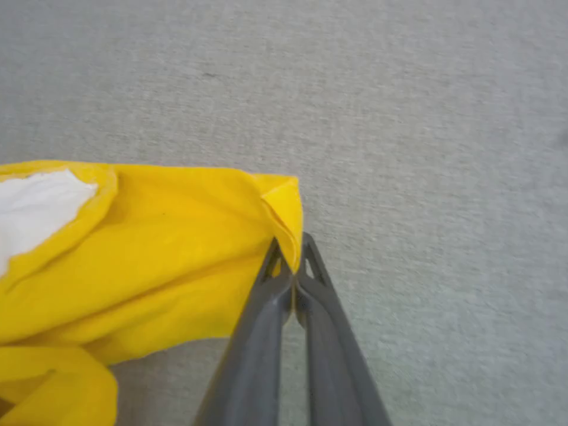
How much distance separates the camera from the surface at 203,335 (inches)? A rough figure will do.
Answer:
4in
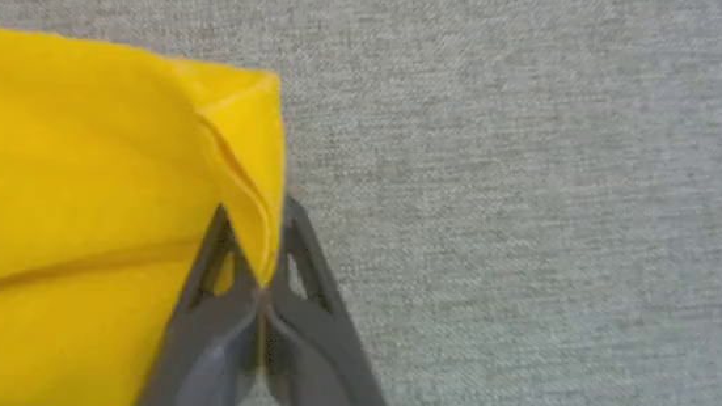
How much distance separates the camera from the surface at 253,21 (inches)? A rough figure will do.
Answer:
5in
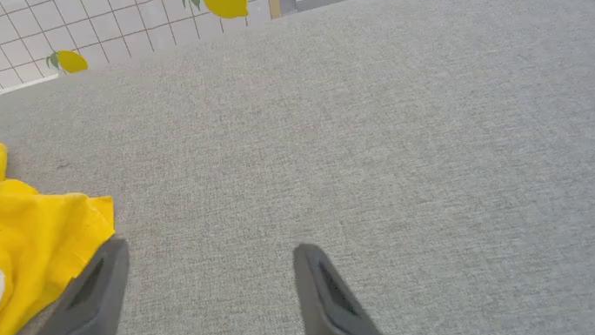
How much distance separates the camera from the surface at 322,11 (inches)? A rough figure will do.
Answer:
16in
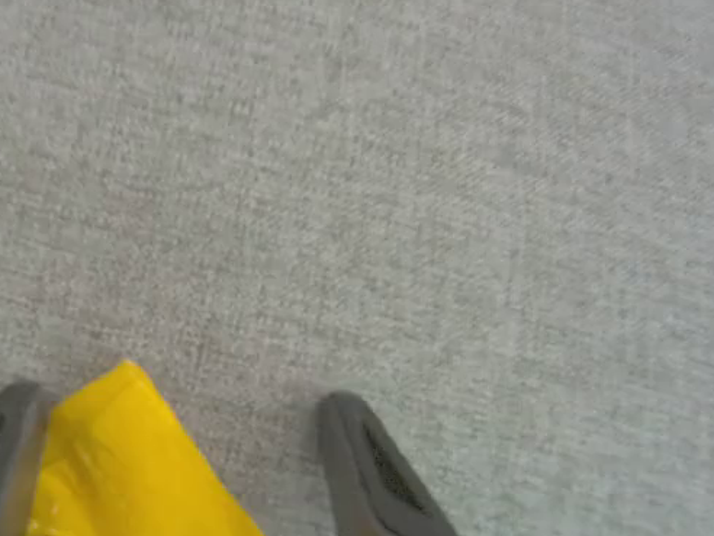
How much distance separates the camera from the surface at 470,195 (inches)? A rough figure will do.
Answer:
5in
